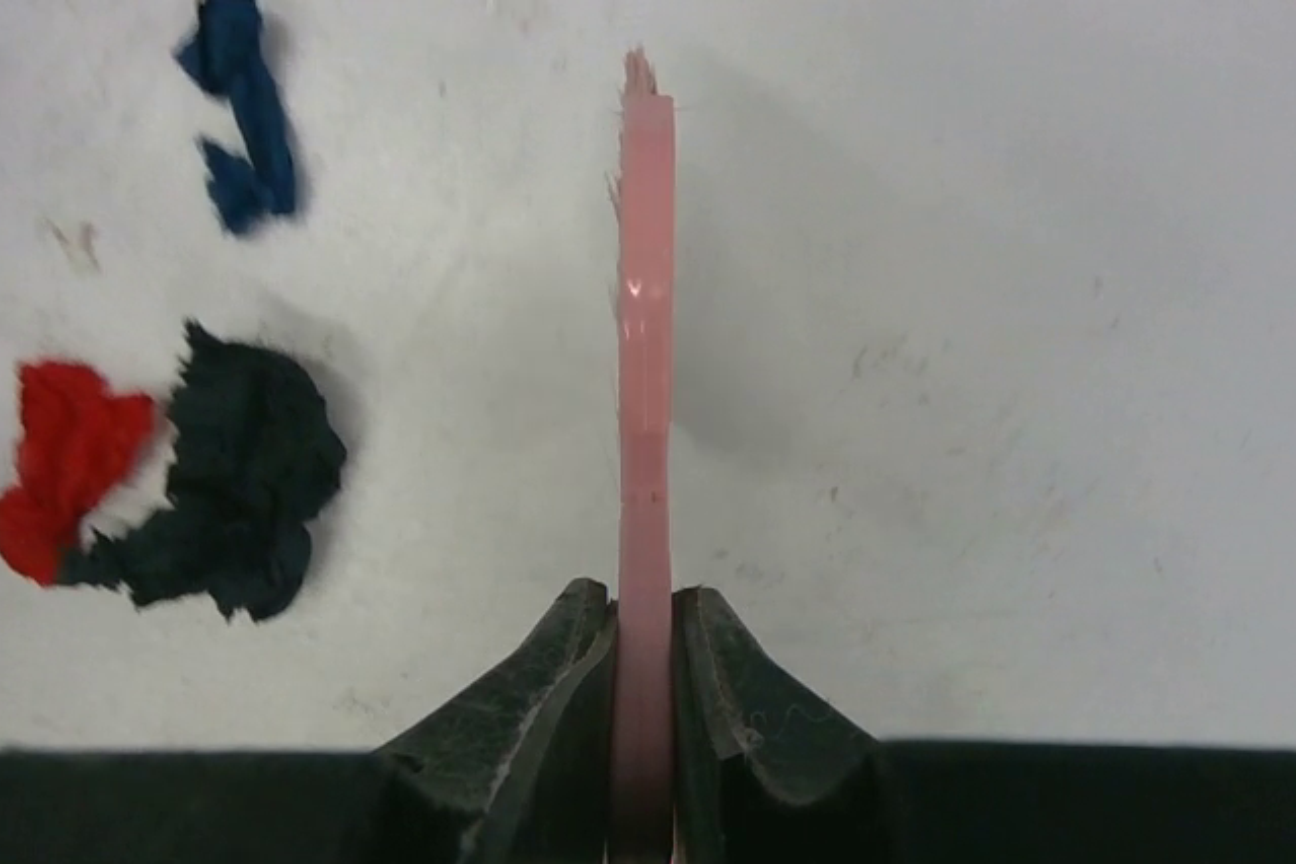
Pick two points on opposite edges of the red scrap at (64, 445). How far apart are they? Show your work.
Actual span: about 6.9 cm
Edges: (8, 562), (98, 376)
Apparent span = sqrt((98 - 8)^2 + (562 - 376)^2) = 207 px
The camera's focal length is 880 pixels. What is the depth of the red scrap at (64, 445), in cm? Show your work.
Depth = focal length * actual span / apparent span = 880 * 6.9 / 207 = 29.3 cm
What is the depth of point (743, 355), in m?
0.32
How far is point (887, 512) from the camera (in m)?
0.34
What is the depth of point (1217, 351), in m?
0.35
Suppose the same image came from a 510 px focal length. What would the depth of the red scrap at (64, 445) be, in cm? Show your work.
Depth = focal length * actual span / apparent span = 510 * 6.9 / 207 = 17.0 cm
